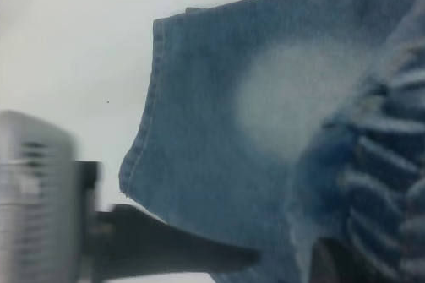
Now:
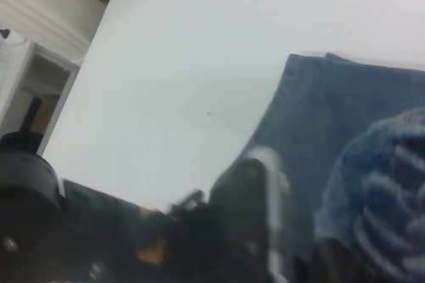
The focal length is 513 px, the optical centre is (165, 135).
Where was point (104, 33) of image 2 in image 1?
out of view
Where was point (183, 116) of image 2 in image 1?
[87, 110]
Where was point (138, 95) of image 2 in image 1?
[42, 104]
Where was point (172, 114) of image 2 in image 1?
[77, 112]
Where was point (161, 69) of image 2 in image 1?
[56, 71]
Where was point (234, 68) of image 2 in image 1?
[120, 48]
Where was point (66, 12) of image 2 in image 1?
out of view
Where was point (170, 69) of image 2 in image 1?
[64, 69]
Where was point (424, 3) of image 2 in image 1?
out of view
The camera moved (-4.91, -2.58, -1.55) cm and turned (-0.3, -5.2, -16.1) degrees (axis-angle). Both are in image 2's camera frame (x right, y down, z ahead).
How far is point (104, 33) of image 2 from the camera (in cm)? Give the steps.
In image 1: out of view, so can't triangulate
Estimated depth ≈ 94.7 cm
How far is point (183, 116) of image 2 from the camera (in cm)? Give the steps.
In image 1: (87, 110)
Lens distortion: small
Corrected for the turn = (87, 110) rotated by (0.3, 5.2, 16.1) degrees = (144, 94)
Disparity in x = 144 - 183 = -39 px
Pixels from centre = 144 - 165 = -21 px
Depth = (focal length * move right - pixels from centre * move ahead) / disparity = (513 * (-4.91) - (-21) * (-1.55)) / (-39) = (-2518.83 - 32.55) / (-39) = -2551.38 / (-39) = 65.4 cm
